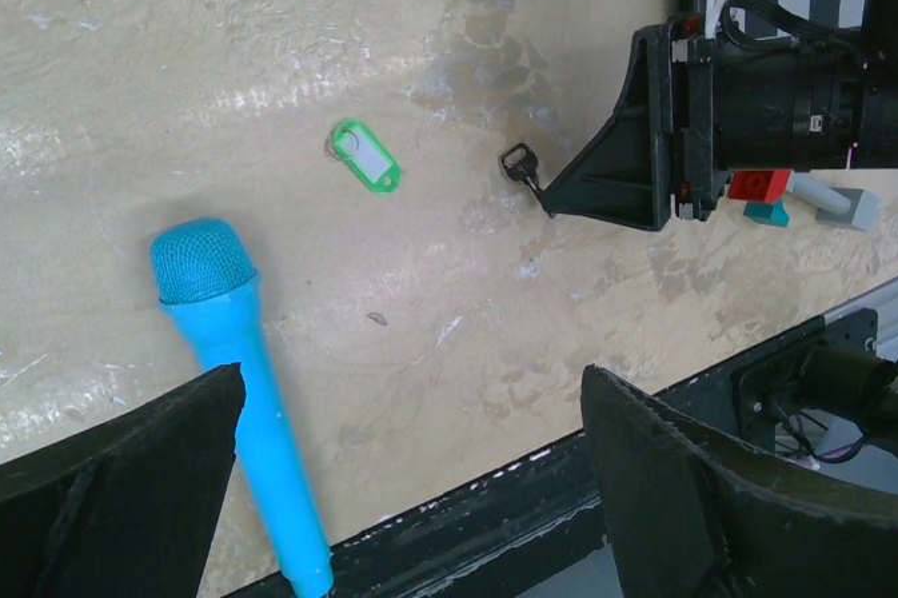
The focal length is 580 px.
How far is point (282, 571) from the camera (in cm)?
33.8
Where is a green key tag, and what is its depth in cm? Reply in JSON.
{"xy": [356, 147], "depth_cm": 32.3}
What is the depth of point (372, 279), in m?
0.348
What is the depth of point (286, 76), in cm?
30.3
